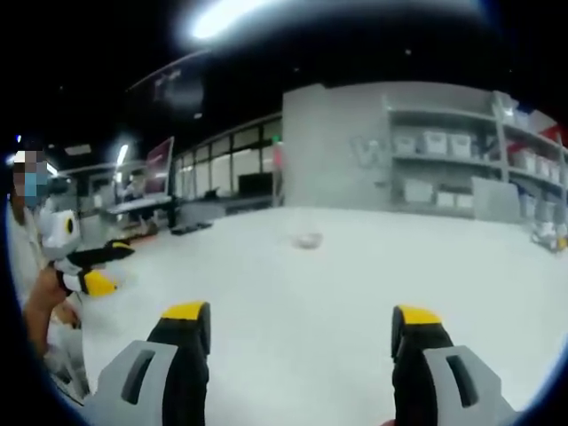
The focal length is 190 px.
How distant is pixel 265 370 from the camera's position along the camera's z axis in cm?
12.1

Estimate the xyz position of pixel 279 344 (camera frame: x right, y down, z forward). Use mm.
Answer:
(-16, 122, 154)

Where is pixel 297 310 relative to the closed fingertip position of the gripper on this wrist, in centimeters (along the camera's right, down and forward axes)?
(-0.9, 5.5, 8.5)

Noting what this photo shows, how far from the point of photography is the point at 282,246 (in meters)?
0.468

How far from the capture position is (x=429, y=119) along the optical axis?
1.919 m

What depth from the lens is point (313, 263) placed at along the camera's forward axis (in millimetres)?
358

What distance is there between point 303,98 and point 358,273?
3.728 m

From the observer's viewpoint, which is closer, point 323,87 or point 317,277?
point 317,277

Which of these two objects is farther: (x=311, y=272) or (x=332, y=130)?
(x=332, y=130)

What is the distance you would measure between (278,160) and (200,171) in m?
2.743

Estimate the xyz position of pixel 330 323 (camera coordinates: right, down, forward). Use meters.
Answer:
(0.039, 0.115, 0.184)

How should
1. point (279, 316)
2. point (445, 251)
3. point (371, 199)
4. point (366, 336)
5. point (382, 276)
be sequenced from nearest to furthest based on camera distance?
point (366, 336) → point (279, 316) → point (382, 276) → point (445, 251) → point (371, 199)

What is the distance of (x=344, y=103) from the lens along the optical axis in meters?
2.861

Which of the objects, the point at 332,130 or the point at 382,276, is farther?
the point at 332,130

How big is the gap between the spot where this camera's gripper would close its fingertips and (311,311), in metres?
0.099

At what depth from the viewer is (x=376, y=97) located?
259.0cm

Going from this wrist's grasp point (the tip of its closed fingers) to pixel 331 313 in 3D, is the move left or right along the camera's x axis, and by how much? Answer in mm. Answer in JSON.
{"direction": "right", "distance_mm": 31}

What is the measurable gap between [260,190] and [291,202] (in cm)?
72.3

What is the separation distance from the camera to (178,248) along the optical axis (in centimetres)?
43.2

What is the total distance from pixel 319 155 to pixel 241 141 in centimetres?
215.6

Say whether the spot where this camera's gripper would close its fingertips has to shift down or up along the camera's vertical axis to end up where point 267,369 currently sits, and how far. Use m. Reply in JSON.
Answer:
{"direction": "down", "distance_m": 0.073}

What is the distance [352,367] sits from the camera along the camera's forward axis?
11.8 centimetres

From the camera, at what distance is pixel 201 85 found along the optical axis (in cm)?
51.1

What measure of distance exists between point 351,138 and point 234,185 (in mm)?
2921

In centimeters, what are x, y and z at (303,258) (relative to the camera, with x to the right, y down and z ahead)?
(1.5, 8.0, 38.3)

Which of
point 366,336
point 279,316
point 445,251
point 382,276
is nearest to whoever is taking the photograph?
point 366,336

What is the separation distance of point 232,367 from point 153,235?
2.196 ft
